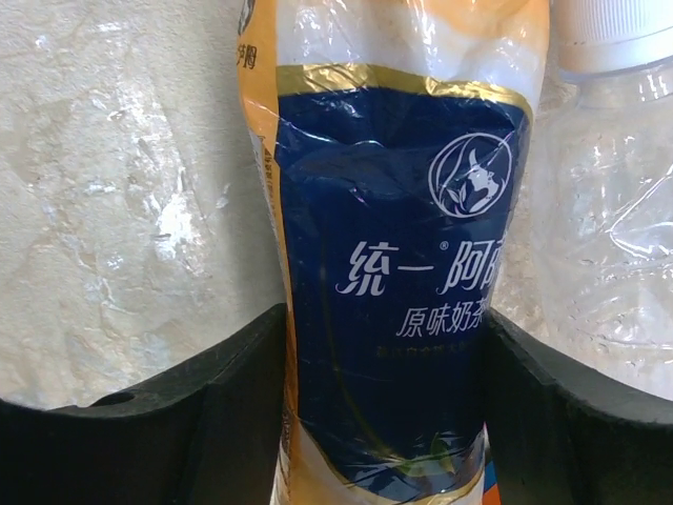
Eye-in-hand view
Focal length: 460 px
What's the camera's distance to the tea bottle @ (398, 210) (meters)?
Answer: 0.090
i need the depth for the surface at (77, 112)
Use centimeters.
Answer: 12.7
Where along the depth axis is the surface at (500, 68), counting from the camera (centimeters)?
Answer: 8.4
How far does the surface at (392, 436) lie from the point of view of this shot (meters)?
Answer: 0.109
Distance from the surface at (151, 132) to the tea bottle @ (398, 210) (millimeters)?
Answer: 79
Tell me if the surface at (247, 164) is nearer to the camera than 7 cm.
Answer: No
